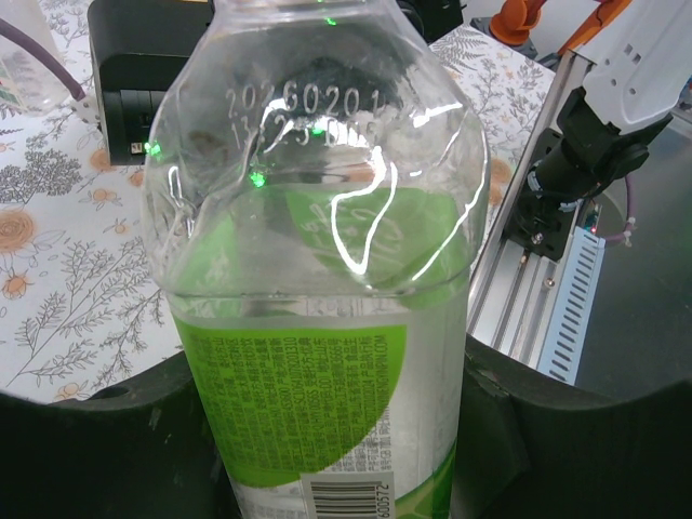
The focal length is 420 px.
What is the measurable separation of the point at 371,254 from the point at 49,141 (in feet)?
1.523

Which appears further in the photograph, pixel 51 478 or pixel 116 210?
pixel 116 210

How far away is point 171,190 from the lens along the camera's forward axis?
0.232 feet

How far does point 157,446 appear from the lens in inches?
2.47

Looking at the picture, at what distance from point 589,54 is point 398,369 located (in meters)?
0.795

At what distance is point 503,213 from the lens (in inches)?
19.22

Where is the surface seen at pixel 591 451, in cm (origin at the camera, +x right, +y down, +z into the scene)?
(2.9, 2.2, 4.9)

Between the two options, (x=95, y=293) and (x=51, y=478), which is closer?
(x=51, y=478)

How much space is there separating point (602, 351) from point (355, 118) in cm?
46.7

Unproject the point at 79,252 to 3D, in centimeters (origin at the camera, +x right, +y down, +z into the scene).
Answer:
(-22.8, -0.7, 36.4)

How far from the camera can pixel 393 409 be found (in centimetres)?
7.0

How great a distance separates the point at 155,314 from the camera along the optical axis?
35.5cm

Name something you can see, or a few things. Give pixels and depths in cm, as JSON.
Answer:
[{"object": "green-labelled bottle", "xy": [325, 271], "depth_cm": 6.1}]

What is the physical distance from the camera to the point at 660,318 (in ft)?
1.539

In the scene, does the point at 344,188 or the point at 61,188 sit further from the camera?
the point at 61,188

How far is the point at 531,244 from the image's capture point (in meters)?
0.466

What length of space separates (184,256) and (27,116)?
47.3cm

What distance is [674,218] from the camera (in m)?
0.550
